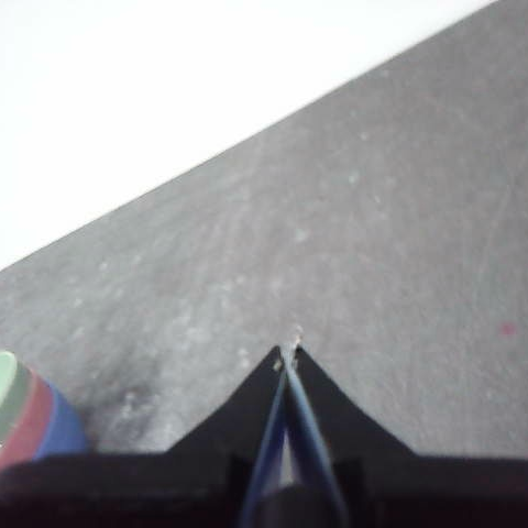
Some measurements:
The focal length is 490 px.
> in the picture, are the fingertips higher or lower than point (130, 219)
The fingertips are lower in the picture.
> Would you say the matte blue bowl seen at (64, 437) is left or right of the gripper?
Left, I think.
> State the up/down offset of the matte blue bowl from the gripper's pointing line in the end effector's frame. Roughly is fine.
A correction of 19 cm down.
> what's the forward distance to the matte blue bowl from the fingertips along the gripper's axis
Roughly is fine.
About 19 cm, forward only.
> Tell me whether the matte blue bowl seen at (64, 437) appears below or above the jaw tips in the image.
In the image, the matte blue bowl seen at (64, 437) is below the jaw tips.
